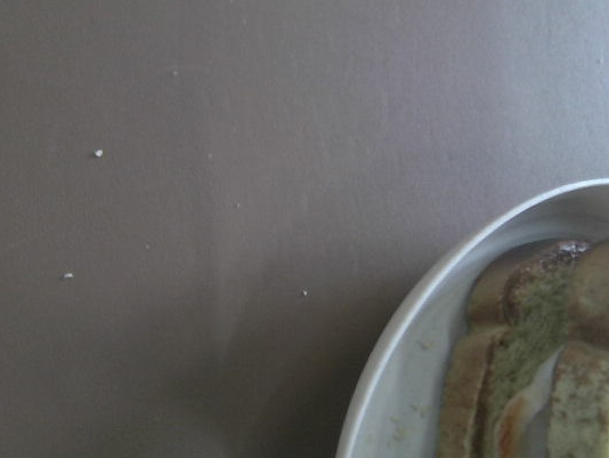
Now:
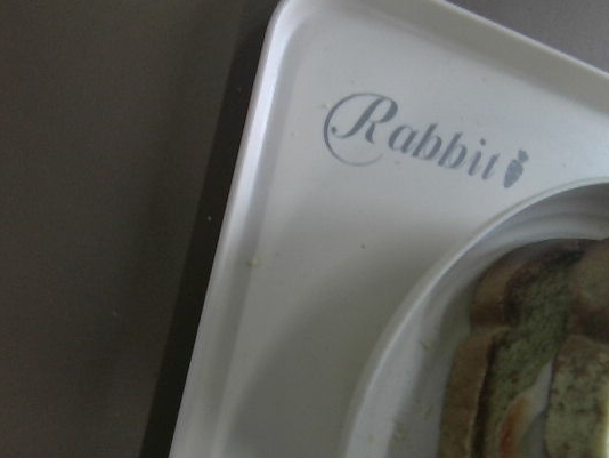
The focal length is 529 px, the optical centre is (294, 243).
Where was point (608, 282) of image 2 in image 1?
moved
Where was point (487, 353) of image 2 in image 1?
moved
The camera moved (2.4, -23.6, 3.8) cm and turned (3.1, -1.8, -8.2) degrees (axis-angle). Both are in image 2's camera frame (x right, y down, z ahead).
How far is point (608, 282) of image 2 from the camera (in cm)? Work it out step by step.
In image 1: it moved, so can't triangulate
Estimated depth ≈ 15.0 cm
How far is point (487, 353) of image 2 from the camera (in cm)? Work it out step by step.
In image 1: it moved, so can't triangulate
Estimated depth ≈ 16.8 cm
